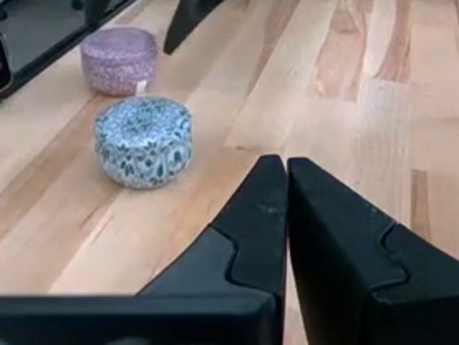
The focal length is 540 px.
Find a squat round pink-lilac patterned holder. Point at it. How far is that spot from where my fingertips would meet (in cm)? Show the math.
Where the fingertips would meet: pixel (297, 190), depth ≈ 10.9 cm
Squat round pink-lilac patterned holder: pixel (120, 48), depth ≈ 43.4 cm
Forward = object depth - fingertip depth = 43.4 - 10.9 = 32.5 cm
Right of the fingertips ≈ -11.1 cm
Down from the fingertips ≈ -5.8 cm
Straight-line distance = √(forward² + right² + down²) = √(32.5² + (-11.1)² + (-5.8)²) = 34.8 cm
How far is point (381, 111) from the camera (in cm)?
44.0
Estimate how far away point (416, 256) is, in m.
0.07
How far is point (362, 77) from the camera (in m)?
0.49
